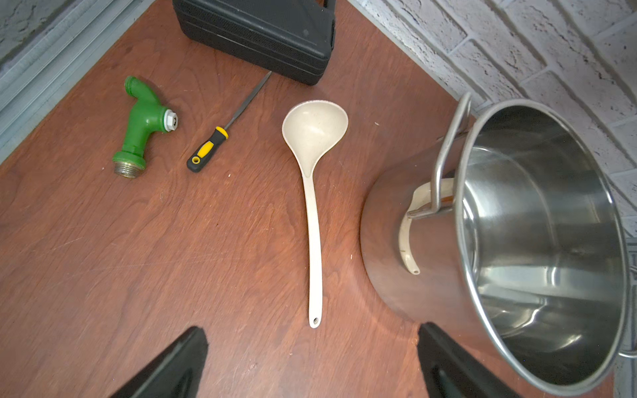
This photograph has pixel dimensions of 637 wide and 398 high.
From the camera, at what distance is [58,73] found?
0.248m

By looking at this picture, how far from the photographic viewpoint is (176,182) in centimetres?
26.7

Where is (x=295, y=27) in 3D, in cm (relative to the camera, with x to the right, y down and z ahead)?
(-2.3, -20.3, 27.3)

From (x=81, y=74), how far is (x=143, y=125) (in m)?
0.095

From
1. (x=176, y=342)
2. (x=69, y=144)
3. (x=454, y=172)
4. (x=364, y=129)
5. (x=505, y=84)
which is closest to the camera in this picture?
(x=176, y=342)

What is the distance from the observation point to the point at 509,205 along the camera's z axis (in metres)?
0.341

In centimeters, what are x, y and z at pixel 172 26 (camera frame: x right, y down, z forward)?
(-18.3, -21.7, 28.9)

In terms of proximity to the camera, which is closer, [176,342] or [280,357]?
[176,342]

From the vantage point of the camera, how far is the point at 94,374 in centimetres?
22.1

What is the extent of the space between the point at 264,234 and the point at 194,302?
10.6 cm

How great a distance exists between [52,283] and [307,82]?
1.189ft

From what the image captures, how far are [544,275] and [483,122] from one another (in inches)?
9.83

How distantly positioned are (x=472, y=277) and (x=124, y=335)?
0.334 m

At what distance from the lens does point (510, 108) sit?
0.753 feet

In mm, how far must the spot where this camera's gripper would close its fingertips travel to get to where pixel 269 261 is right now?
203

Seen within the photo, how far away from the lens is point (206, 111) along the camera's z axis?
0.288 metres

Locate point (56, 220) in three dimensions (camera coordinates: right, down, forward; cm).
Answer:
(-26.4, 1.5, 22.8)

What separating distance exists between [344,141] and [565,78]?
389mm

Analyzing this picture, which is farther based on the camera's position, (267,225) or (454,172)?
(267,225)

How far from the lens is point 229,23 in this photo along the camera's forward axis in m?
0.258

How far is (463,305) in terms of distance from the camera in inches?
7.21

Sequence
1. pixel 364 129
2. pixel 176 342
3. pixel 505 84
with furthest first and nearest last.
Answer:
pixel 505 84 > pixel 364 129 > pixel 176 342

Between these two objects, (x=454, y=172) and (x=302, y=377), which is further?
(x=302, y=377)

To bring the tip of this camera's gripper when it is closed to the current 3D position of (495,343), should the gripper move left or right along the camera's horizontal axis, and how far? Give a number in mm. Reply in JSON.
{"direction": "right", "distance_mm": 139}

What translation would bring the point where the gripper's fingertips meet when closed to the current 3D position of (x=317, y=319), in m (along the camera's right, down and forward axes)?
(0.004, 0.093, 0.202)

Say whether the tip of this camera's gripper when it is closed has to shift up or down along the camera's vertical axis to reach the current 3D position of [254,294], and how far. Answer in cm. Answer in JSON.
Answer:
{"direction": "down", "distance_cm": 5.4}

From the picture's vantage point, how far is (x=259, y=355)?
27.1 cm
